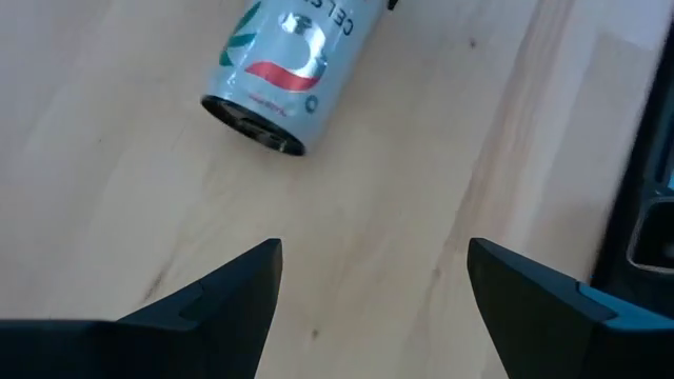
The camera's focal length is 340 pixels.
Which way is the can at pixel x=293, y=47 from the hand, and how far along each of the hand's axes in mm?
30 left, 64 up and 62 forward
